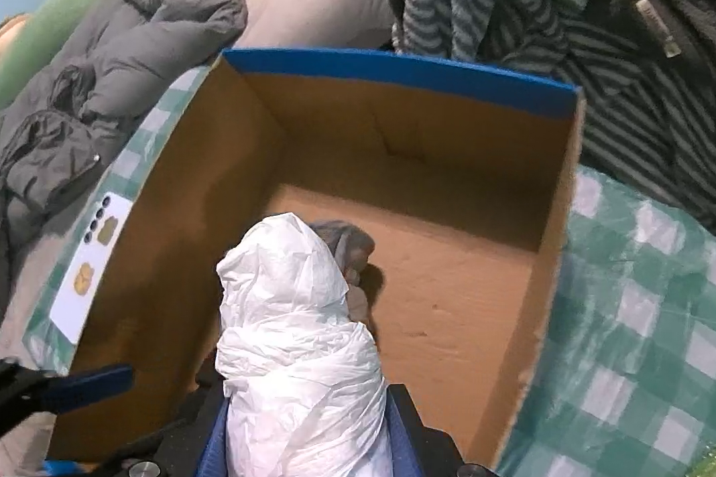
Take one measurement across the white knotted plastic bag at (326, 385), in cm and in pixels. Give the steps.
Real span ≈ 4.5 cm
Edge pixels: (228, 397), (383, 379)
Span in pixels = sqrt((383 - 228)^2 + (397 - 379)^2) = 156 px
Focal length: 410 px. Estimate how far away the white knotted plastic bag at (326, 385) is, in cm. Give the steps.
Depth = focal length * real span / span in pixels = 410 * 4.5 / 156 = 11.8 cm
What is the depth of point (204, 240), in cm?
29.6
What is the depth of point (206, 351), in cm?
31.8
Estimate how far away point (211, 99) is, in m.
0.254
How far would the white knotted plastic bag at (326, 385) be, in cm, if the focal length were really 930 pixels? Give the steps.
Depth = focal length * real span / span in pixels = 930 * 4.5 / 156 = 26.8 cm
